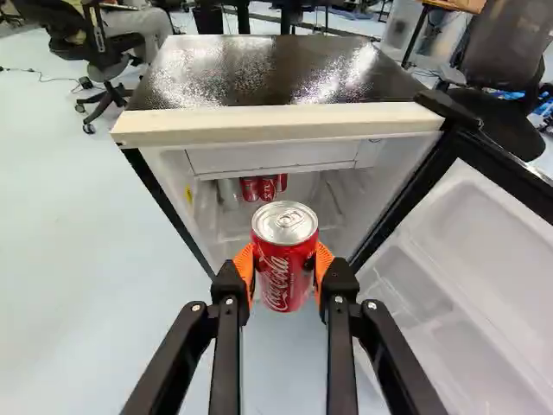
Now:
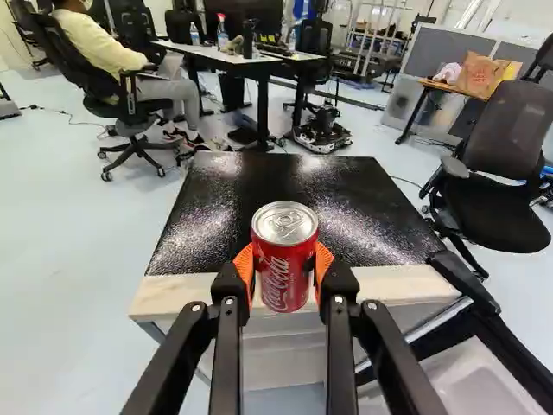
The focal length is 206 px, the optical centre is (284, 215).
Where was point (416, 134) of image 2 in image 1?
[416, 65]
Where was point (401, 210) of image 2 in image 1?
[388, 69]
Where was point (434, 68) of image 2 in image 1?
out of view
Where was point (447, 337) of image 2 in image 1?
[431, 178]
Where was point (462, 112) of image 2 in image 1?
[464, 36]
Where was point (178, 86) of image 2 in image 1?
[147, 17]
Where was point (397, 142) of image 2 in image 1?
hidden
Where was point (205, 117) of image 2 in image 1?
hidden
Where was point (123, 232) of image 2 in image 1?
[116, 179]
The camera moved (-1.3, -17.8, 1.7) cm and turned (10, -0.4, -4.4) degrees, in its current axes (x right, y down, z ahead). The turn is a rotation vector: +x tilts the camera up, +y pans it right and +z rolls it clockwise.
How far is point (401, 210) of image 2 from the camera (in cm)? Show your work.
Match in image 1: (388, 69)
Lens distortion: small
Without the rotation = (388, 69) rotated by (-10, 0.4, 4.4) degrees = (388, 124)
Parallax in y = 124 - 210 = -86 px
Pixels from centre = 124 - 215 = -91 px
Depth = (focal length * move down - pixels from centre * move ahead) / parallax = (206 * (-17.8) - (-91) * 1.7) / (-86) = (-3666.8 - (-154.7)) / (-86) = -3512.1 / (-86) = 40.8 cm
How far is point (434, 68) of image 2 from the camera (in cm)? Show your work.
Match in image 1: out of view, so can't triangulate
Depth by eye: about 223.1 cm
